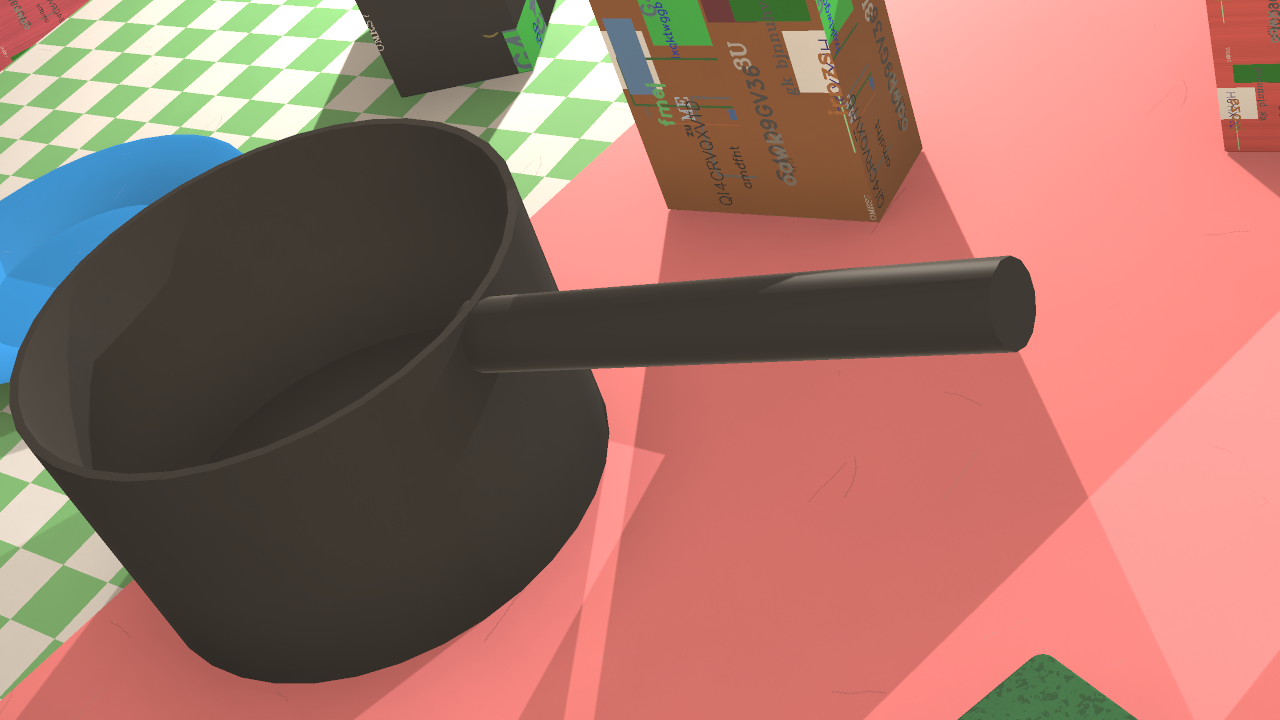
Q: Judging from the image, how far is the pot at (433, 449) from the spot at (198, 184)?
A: 17cm.
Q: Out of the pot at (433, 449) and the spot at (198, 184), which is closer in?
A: The pot at (433, 449).
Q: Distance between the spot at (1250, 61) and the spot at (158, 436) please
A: 39cm.
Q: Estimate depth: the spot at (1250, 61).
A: 57cm.
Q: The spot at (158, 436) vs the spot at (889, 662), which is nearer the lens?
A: The spot at (889, 662).
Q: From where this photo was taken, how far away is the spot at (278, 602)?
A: 52cm.
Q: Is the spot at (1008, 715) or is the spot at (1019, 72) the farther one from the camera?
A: The spot at (1019, 72).
